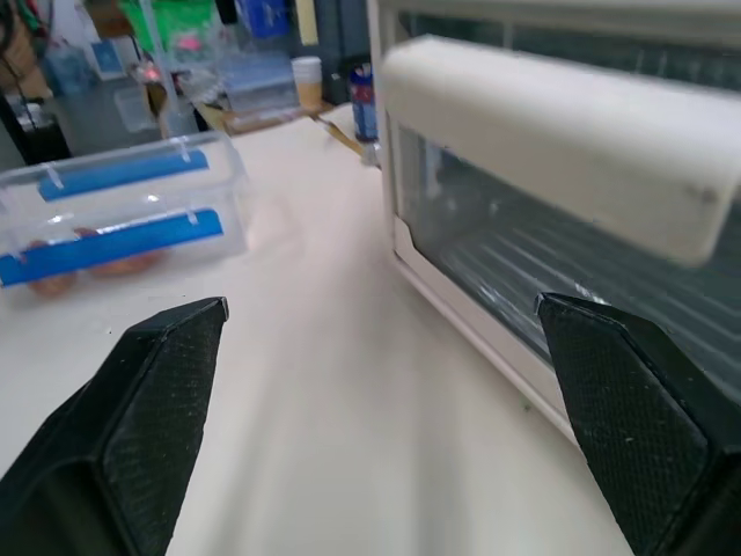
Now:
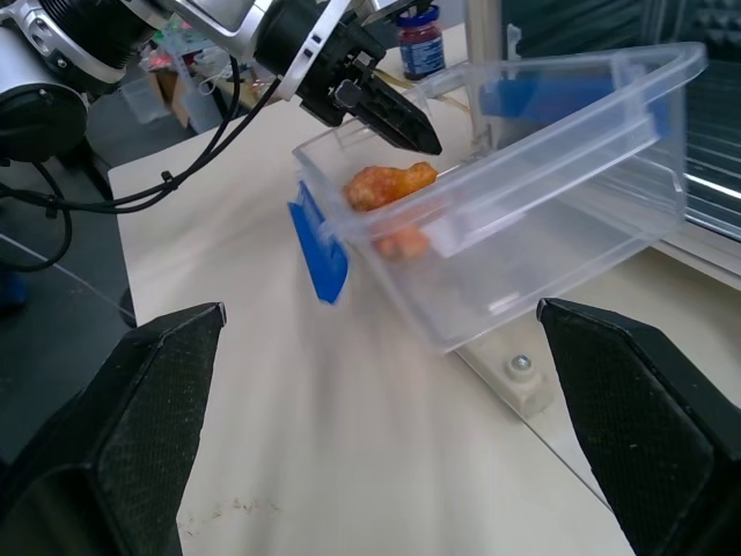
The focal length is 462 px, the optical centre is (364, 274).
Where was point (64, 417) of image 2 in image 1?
on the gripper
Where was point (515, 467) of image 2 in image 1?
out of view
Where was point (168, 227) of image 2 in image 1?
hidden
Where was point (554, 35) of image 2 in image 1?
hidden
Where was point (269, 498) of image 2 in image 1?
out of view
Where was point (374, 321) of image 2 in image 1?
hidden
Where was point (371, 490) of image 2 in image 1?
out of view
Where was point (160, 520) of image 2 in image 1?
on the gripper
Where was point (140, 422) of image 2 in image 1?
on the gripper
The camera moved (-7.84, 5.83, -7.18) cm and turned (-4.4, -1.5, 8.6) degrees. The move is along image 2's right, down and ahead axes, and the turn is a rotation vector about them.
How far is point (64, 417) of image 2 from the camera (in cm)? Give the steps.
In image 1: it moves with the camera, so can't triangulate
Depth ≈ 6.1 cm
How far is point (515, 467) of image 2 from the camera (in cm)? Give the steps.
In image 1: out of view, so can't triangulate
Depth ≈ 21.1 cm
